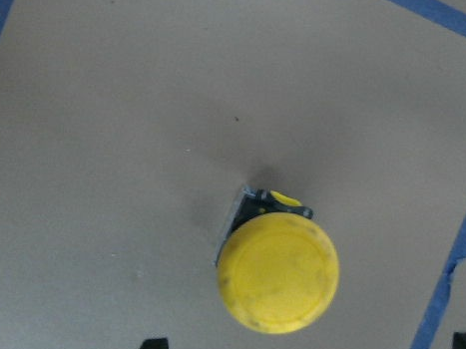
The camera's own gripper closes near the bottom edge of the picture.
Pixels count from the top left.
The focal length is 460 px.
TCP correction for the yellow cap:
left 1.0 centimeters, up 2.8 centimeters
